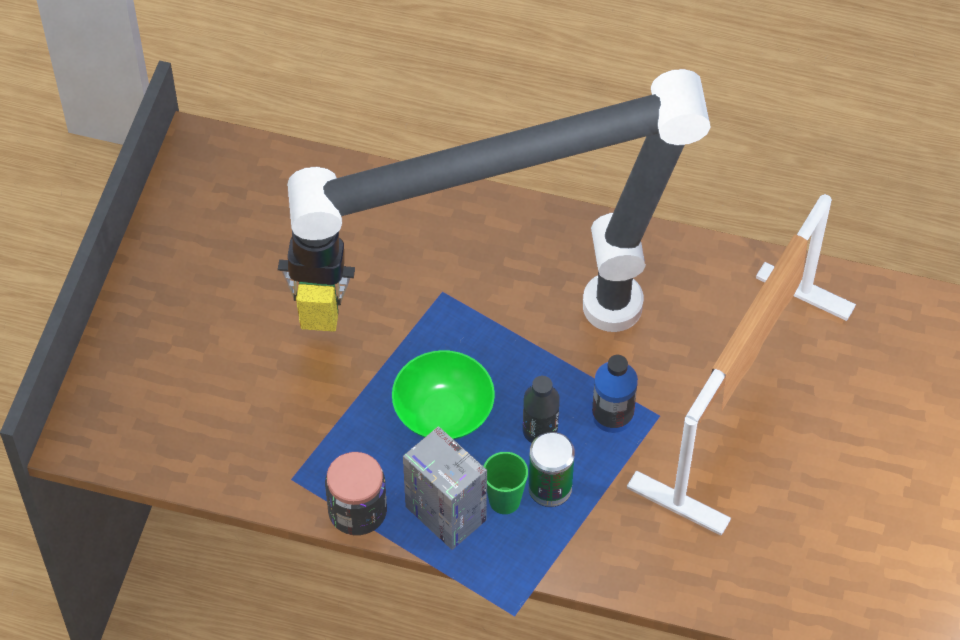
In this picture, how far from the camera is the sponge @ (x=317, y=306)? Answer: That's 3.69 m.
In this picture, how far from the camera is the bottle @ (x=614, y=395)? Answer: That's 3.62 m.
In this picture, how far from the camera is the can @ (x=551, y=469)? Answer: That's 3.54 m.
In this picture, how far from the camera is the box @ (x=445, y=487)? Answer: That's 3.48 m.
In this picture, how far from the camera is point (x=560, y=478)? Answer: That's 3.57 m.
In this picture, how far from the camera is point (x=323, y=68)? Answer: That's 5.01 m.
